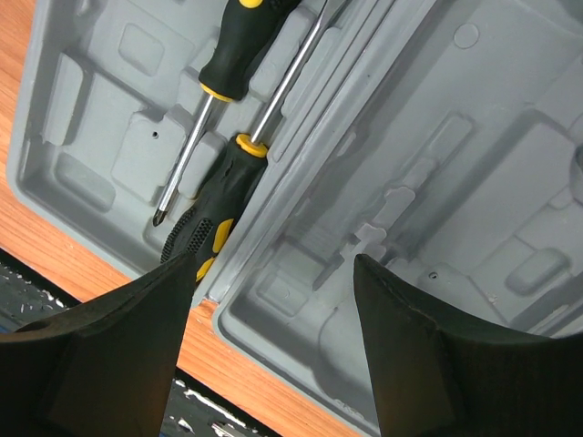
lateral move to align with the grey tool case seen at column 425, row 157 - Right by 6 centimeters.
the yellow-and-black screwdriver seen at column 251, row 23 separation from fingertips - 9 centimeters.
